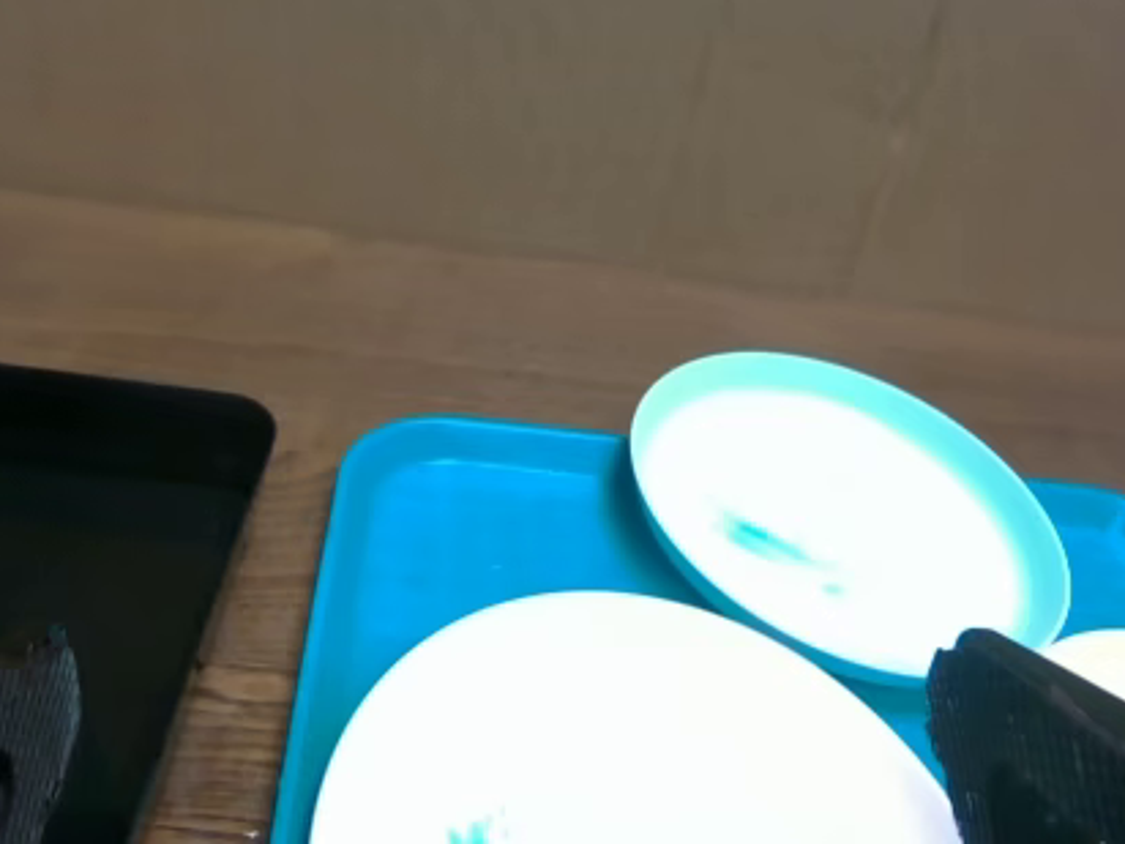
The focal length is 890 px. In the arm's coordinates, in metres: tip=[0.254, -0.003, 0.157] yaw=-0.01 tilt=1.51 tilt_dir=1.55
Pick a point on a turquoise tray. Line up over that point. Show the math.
Turquoise tray: pixel (490, 512)
Spot straight below the gripper: below the image
Gap right in the image ≈ 0.021 m
Gap up in the image ≈ 0.228 m
Image right, in the arm's axes = (cos(yaw), sin(yaw)) = (cos(-0.01), sin(-0.01)) = (1.000, -0.010)
Image up, in the arm's axes = (-sin(yaw), cos(yaw)) = (0.010, 1.000)
Move = gap right · image right + gap up · image up = 0.021 · (1.000, -0.010) + 0.228 · (0.010, 1.000) = (0.023, 0.228) m
Goal = tip + move = (0.254, -0.003) + (0.023, 0.228) = (0.277, 0.225) m
Length of the move = √(0.023² + 0.228²) = 0.229 m
Already lined up (within 0.02 m)? 0.229 ≥ 0.02, so no
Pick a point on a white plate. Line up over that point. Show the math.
White plate: pixel (599, 719)
Spot straight below the gripper: below the image
Gap right in the image ≈ 0.060 m
Gap up in the image ≈ 0.130 m
Image right, in the arm's axes = (cos(yaw), sin(yaw)) = (cos(-0.01), sin(-0.01)) = (1.000, -0.010)
Image up, in the arm's axes = (-sin(yaw), cos(yaw)) = (0.010, 1.000)
Move = gap right · image right + gap up · image up = 0.060 · (1.000, -0.010) + 0.130 · (0.010, 1.000) = (0.061, 0.129) m
Goal = tip + move = (0.254, -0.003) + (0.061, 0.129) = (0.315, 0.126) m
Length of the move = √(0.061² + 0.129²) = 0.143 m
Already lined up (within 0.02 m)? 0.143 ≥ 0.02, so no
